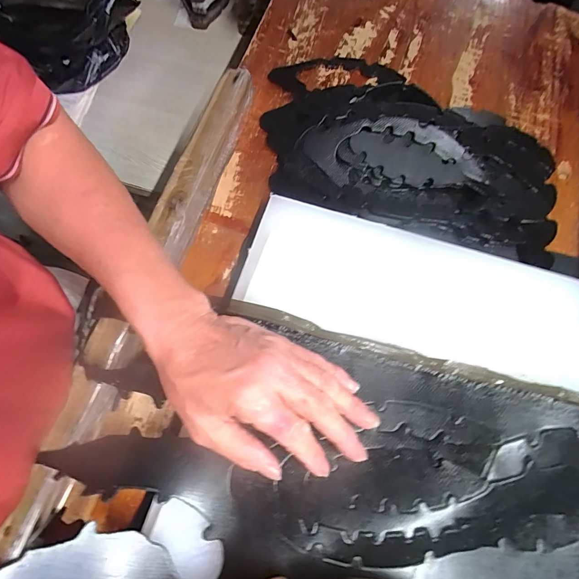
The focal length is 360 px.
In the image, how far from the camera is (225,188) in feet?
1.307

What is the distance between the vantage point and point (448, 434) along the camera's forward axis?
270 millimetres

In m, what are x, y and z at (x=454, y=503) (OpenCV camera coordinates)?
(0.113, 0.147, 0.246)

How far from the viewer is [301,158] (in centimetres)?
38.3

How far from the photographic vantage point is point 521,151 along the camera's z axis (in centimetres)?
39.5

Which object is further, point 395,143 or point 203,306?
point 395,143

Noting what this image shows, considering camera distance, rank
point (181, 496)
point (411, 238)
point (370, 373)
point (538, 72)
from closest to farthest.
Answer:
point (181, 496) → point (370, 373) → point (411, 238) → point (538, 72)

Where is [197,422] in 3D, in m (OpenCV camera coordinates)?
(-0.063, 0.090, 0.243)

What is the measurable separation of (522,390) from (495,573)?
0.417 feet

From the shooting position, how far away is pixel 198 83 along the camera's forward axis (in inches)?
27.20

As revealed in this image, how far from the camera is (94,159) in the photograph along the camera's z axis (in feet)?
0.967

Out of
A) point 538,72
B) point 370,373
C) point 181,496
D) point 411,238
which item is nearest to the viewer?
point 181,496

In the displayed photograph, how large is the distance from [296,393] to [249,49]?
1.522 feet

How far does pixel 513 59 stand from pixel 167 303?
0.529 m

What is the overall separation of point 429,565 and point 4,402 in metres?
0.309

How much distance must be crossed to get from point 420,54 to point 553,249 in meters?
0.297

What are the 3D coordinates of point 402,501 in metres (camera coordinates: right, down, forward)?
(0.080, 0.149, 0.252)

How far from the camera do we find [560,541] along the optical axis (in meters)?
0.255

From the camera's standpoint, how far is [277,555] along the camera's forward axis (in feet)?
0.806

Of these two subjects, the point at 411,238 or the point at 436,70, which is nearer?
the point at 411,238

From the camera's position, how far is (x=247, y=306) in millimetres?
311

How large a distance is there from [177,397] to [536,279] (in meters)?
0.335

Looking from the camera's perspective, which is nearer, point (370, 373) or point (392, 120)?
point (370, 373)
